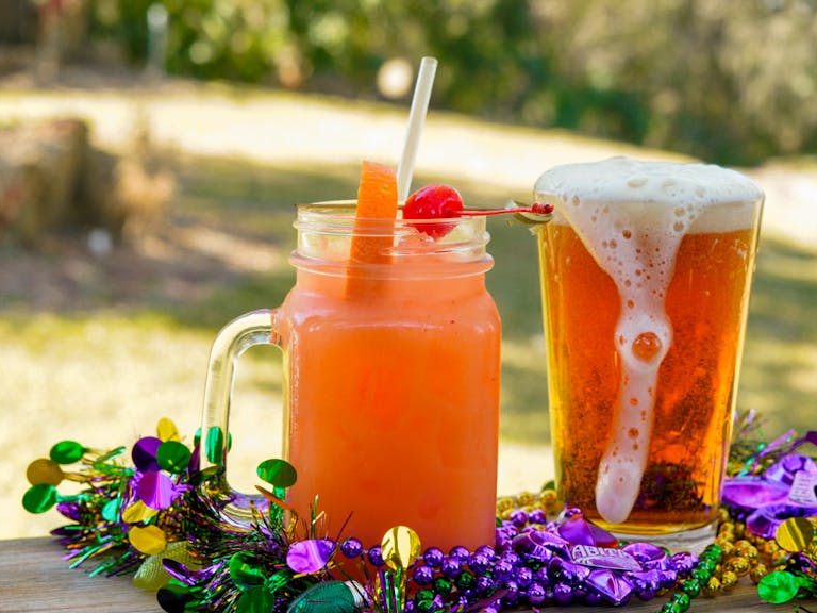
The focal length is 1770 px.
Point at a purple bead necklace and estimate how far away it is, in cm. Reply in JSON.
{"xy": [551, 578], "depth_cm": 68.1}
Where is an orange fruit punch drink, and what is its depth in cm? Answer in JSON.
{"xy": [385, 375], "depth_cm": 65.3}
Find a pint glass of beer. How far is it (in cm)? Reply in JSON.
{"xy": [644, 333], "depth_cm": 68.6}
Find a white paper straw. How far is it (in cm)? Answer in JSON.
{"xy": [415, 125], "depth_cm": 67.0}
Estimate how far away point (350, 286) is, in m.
0.656
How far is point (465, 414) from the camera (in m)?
0.668
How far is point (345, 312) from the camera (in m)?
0.654
